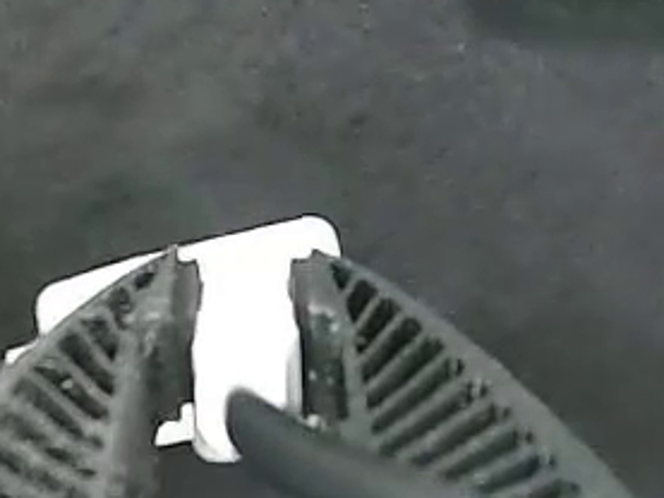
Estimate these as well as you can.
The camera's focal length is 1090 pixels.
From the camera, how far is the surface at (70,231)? Roughly 19.1 cm from the viewpoint.
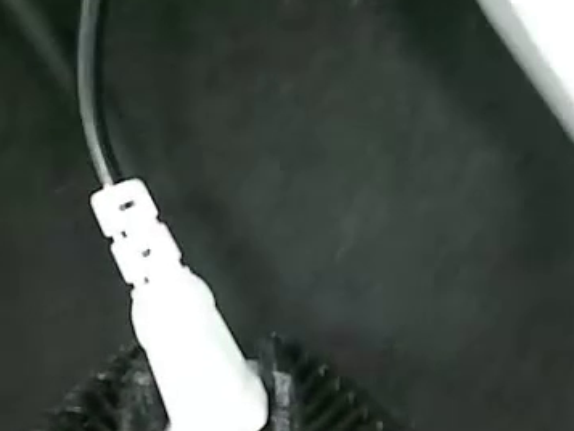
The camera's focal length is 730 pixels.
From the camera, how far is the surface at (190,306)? Roughly 11.6 cm from the viewpoint.
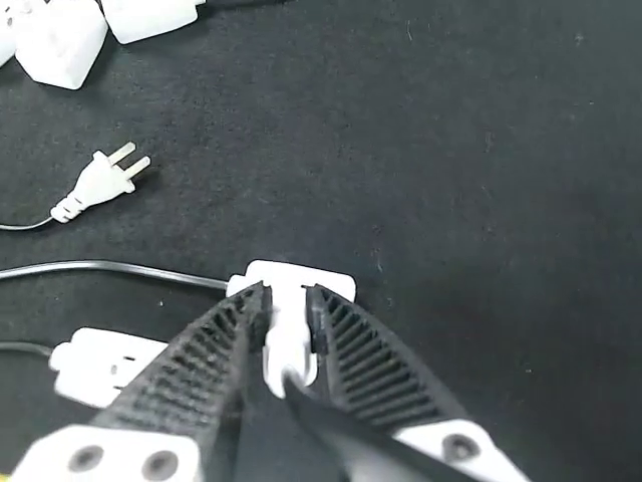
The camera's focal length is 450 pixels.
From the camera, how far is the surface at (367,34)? Roughly 26.8 cm from the viewpoint.
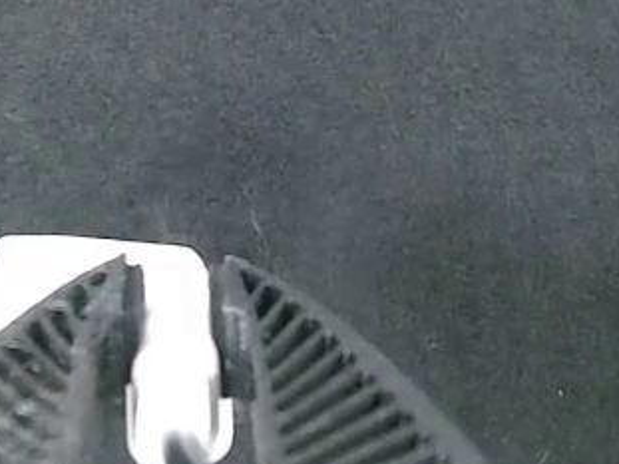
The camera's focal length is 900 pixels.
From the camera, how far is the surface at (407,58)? Roughly 23.8 cm from the viewpoint.
